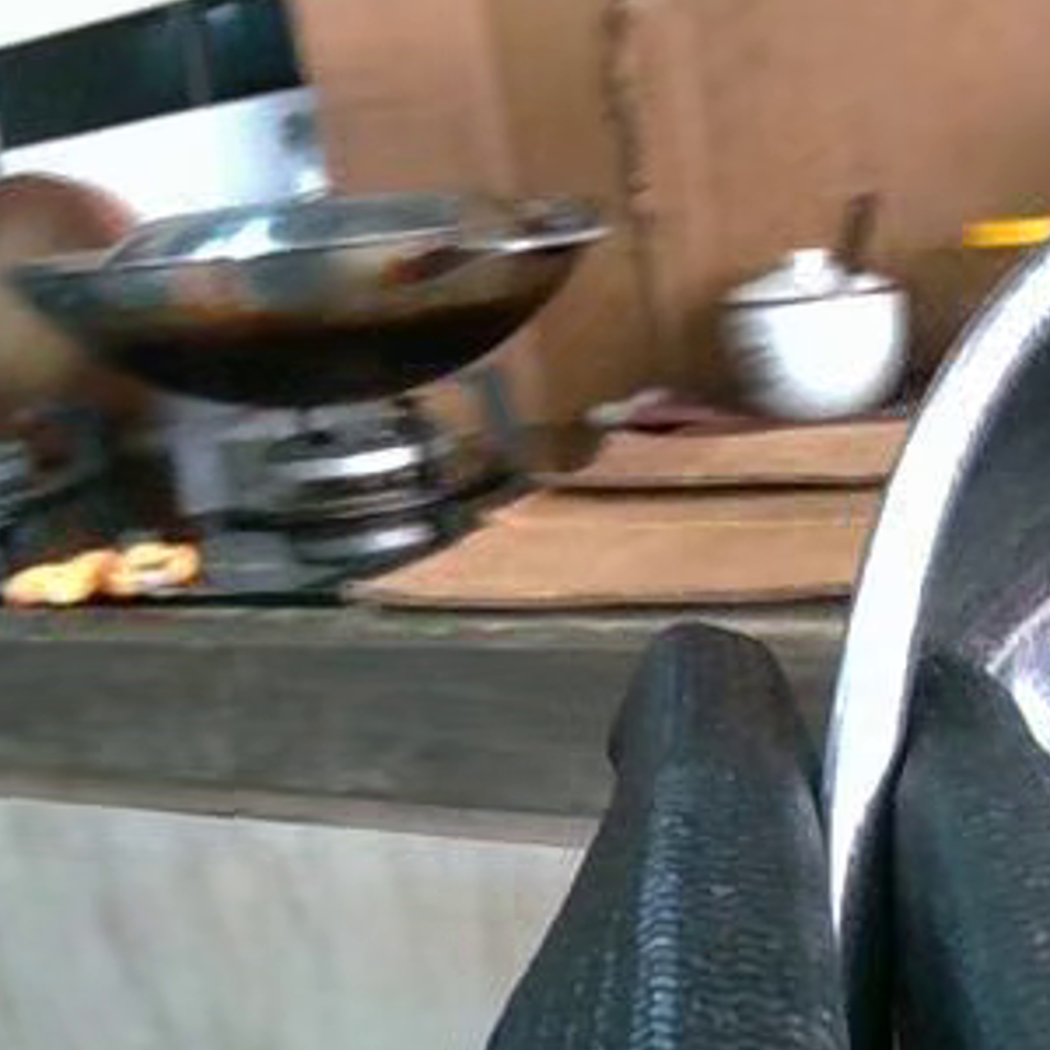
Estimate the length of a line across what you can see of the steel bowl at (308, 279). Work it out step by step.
True size ~ 11.8 cm
Edge pixels: (302, 199), (319, 405)
Size in pixels = sqrt((319 - 302)**2 + (405 - 199)**2) = 207 px
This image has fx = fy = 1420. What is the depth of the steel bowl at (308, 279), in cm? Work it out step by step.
Depth = focal length * true size / size in pixels = 1420 * 11.8 / 207 = 80.9 cm
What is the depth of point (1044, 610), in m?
0.14
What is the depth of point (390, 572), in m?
0.69
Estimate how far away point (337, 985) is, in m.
0.67
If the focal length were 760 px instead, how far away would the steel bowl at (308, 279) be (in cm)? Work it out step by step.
Depth = focal length * true size / size in pixels = 760 * 11.8 / 207 = 43.3 cm
